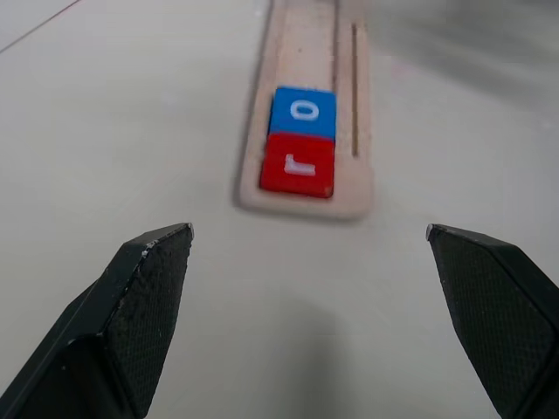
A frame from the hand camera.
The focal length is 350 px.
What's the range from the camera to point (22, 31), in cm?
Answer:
Looks like 18.1 centimeters.
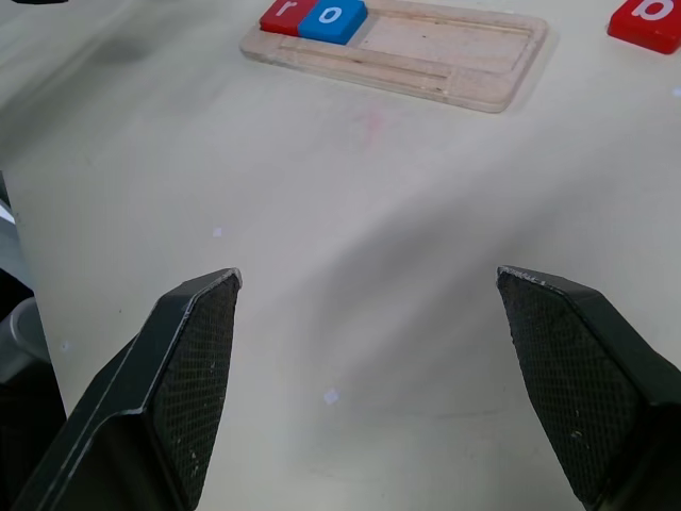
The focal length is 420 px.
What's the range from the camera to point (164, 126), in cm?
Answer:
Looks like 25.6 centimeters.
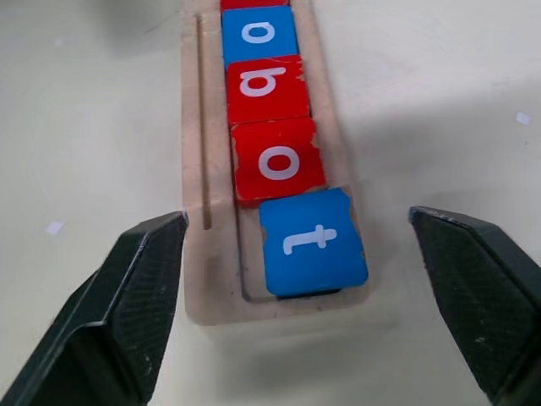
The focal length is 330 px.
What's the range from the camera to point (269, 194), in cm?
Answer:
Looks like 11.5 centimeters.
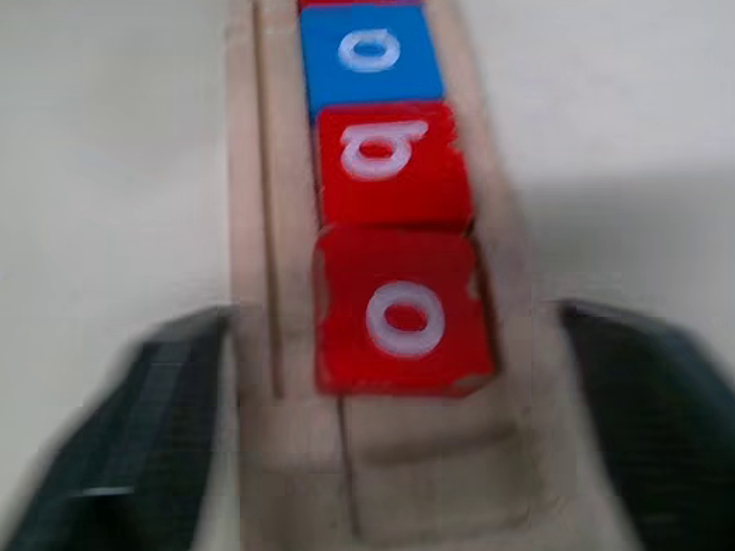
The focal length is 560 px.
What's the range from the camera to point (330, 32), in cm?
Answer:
Looks like 13.6 centimeters.
